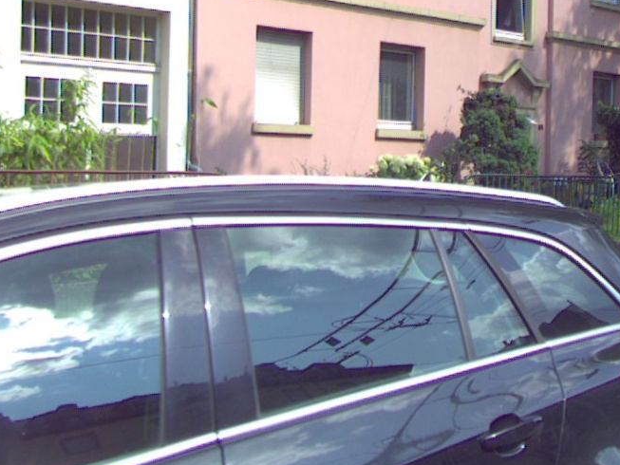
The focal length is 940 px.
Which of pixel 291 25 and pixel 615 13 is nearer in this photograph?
pixel 291 25

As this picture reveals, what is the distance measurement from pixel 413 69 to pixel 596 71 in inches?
240

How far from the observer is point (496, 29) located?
1968cm

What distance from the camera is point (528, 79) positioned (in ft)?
66.9

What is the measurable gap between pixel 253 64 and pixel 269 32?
2.47 ft

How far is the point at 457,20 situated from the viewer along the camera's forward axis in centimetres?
1874

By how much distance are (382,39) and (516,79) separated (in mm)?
4014

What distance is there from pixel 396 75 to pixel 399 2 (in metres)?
1.60

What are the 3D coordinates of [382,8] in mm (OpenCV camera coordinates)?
(1367, -4064, 17440)

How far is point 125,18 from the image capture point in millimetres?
15920

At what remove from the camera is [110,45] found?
54.0 ft

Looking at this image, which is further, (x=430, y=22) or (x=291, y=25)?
(x=430, y=22)

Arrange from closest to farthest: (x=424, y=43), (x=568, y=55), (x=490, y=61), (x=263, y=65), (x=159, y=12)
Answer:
(x=159, y=12) < (x=263, y=65) < (x=424, y=43) < (x=490, y=61) < (x=568, y=55)

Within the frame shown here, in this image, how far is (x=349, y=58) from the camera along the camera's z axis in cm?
1707

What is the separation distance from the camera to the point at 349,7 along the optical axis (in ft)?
55.9

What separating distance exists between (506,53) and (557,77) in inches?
65.2

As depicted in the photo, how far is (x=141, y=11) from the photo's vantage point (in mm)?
14706

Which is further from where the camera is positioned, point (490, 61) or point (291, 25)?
point (490, 61)

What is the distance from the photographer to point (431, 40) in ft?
60.1

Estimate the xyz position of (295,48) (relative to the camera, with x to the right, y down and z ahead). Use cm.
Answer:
(-24, -314, 1656)

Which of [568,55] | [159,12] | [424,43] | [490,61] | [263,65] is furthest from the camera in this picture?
[568,55]

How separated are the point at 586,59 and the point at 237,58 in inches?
384

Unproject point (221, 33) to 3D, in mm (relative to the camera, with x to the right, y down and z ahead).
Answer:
(-1449, -3140, 15332)
